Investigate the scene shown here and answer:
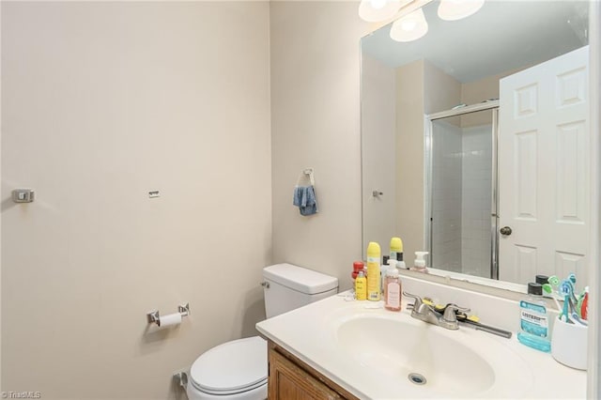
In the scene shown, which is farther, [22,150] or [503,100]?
[22,150]

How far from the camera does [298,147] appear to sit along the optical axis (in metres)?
1.62

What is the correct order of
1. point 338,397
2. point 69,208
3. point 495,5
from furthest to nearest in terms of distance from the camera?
point 69,208 > point 495,5 > point 338,397

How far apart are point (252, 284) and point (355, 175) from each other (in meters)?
0.97

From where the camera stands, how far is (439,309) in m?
0.94

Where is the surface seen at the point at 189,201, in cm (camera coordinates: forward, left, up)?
(151, 60, -1)

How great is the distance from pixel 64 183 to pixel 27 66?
0.48 m

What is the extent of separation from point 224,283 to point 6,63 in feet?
4.44

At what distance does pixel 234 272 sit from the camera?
1.69 m

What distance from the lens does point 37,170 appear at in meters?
1.14

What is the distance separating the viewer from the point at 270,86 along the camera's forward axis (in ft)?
5.95

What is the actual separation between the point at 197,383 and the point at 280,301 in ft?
1.66

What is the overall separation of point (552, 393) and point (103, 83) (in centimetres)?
184

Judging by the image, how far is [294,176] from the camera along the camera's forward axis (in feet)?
5.45

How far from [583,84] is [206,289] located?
1.74 meters

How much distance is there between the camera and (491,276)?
95cm

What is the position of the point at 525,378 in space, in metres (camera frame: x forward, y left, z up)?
(0.65, -0.52, -0.41)

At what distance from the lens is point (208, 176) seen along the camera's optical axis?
1580 millimetres

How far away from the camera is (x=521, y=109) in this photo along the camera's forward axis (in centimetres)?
89

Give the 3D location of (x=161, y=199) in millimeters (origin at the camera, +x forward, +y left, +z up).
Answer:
(1425, 707, 2)

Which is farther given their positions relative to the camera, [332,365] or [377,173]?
[377,173]

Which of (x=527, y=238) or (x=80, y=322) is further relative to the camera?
(x=80, y=322)

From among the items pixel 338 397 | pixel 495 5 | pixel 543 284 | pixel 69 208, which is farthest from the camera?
pixel 69 208
